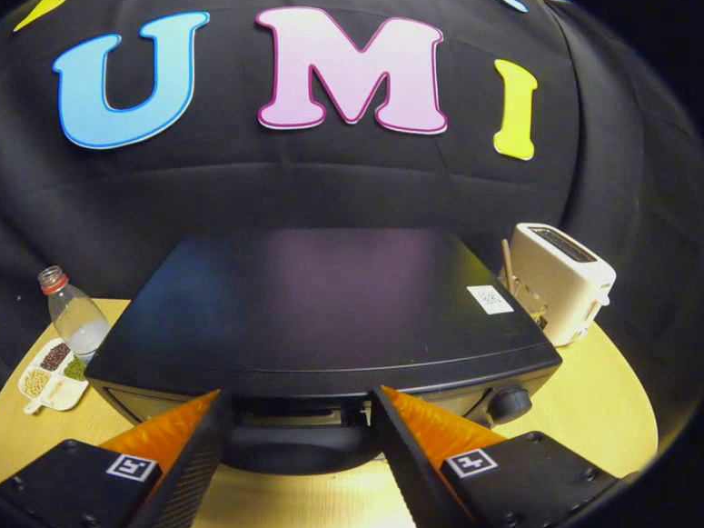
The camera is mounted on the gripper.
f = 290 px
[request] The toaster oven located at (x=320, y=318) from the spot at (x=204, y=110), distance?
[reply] approximately 46.2 cm
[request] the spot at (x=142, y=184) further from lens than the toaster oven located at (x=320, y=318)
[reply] yes
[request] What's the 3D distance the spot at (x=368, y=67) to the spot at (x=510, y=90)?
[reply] approximately 37.7 cm
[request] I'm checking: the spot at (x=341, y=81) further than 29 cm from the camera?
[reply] yes
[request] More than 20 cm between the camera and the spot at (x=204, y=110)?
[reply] yes
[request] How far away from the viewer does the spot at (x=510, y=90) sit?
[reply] approximately 49.8 cm
